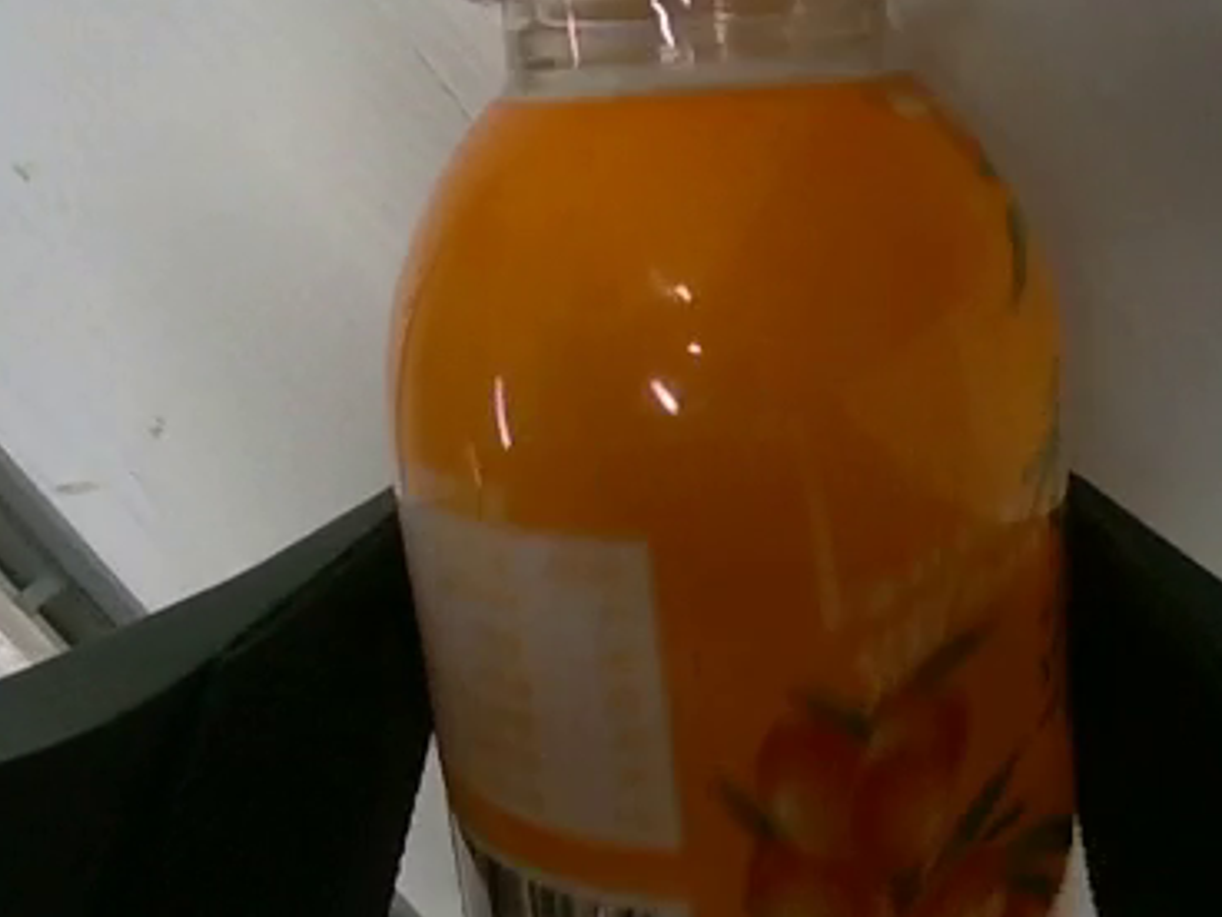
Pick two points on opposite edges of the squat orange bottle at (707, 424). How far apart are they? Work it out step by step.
Physical size ≈ 5.5 cm
Edge pixels: (397, 434), (1058, 414)
Apparent size = √((1058 - 397)² + (434 - 414)²) = 661 px
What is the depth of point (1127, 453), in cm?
15.0
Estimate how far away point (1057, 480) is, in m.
0.115
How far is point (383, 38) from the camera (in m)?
0.154
